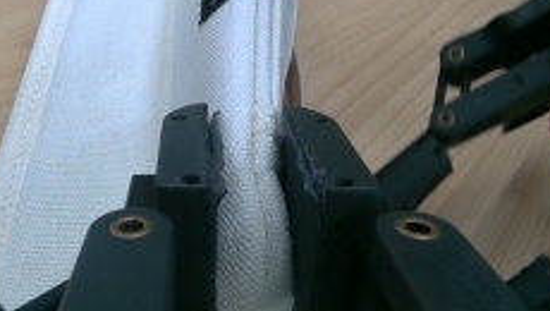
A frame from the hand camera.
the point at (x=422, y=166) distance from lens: 0.173 metres.
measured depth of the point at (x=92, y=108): 0.195 metres.
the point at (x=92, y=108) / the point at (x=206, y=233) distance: 0.129 metres.
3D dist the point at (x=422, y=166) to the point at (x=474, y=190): 0.099 metres.
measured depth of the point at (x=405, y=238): 0.076 metres.
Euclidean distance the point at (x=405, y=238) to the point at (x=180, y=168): 0.037 metres.
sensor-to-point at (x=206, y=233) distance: 0.084 metres.
